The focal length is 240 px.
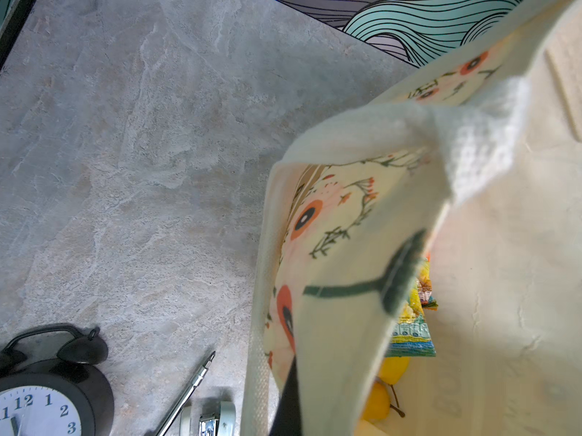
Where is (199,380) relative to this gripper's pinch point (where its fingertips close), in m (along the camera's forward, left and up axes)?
(0.170, 0.101, -0.109)

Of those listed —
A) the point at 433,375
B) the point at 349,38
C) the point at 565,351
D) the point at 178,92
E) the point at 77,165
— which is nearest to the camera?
the point at 565,351

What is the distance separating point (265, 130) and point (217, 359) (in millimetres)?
285

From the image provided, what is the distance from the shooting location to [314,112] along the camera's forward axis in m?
0.398

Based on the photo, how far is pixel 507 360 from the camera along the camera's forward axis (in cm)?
22.5

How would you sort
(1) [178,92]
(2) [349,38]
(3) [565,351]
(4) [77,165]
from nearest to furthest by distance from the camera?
(3) [565,351], (4) [77,165], (1) [178,92], (2) [349,38]

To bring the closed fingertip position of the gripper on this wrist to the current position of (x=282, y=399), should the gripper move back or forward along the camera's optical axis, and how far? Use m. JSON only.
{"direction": "back", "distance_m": 0.024}

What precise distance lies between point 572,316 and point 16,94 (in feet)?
1.956

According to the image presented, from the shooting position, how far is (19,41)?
301mm

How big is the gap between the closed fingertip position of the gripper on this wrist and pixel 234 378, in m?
0.229

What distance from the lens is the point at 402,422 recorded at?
0.847 feet

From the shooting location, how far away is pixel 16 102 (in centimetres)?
28.5

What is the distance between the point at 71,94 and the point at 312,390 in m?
0.396

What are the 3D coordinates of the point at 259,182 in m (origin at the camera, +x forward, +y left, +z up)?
(0.342, 0.042, 0.045)

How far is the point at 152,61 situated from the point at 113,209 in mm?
193

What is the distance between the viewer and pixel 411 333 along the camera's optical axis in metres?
0.217

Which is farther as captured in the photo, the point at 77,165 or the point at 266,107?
the point at 266,107

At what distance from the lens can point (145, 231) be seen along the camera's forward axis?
11.39 inches

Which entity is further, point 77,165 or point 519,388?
point 77,165

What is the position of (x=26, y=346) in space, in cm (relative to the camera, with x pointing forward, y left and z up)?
(23.8, 24.5, -11.1)

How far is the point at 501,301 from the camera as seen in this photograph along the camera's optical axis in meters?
0.238

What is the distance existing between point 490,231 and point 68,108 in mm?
488

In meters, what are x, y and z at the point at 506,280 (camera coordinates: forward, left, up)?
(0.238, -0.223, -0.060)

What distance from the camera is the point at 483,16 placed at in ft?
1.416

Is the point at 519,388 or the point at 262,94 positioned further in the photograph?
the point at 262,94

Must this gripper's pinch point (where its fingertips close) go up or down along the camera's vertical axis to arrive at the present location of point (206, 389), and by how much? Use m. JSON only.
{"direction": "down", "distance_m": 0.122}

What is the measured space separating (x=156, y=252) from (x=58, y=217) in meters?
0.099
